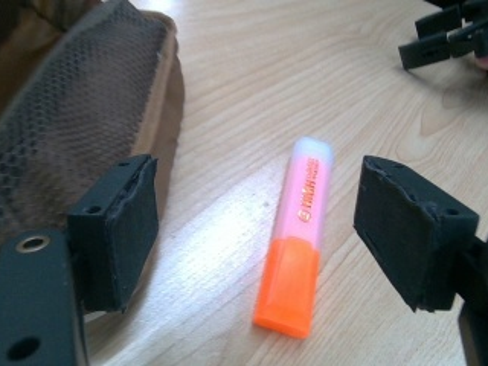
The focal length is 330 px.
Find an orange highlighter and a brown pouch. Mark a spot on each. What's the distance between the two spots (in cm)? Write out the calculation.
Orange highlighter: pixel (287, 293), depth ≈ 14.3 cm
Brown pouch: pixel (61, 104), depth ≈ 14.6 cm
Gap in the image plane ≈ 13.0 cm
Depth gap = 14.6 − 14.3 = 0.3 cm
Distance = √(gap in the image plane² + depth gap²) = √(13.0² + 0.3²) = 13.0 cm
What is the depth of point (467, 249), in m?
0.072
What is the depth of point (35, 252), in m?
0.068
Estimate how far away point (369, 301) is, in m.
0.162
